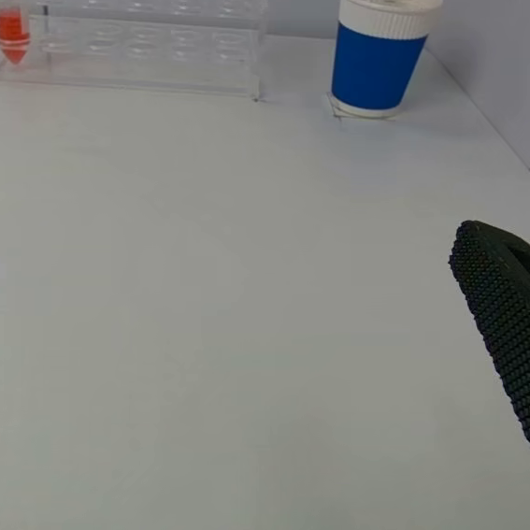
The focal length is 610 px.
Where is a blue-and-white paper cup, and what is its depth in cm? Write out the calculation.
Location: (380, 28)
Edge pixels: (379, 117), (390, 4)
Size in pixels = √((390 - 379)² + (117 - 4)²) = 114 px
Real size ≈ 9.0 cm
Depth = focal length × real size / size in pixels = 610 × 9.0 / 114 = 48.2 cm
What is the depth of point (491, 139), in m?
0.487
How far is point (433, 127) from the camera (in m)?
0.496
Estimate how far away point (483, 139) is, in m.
0.486
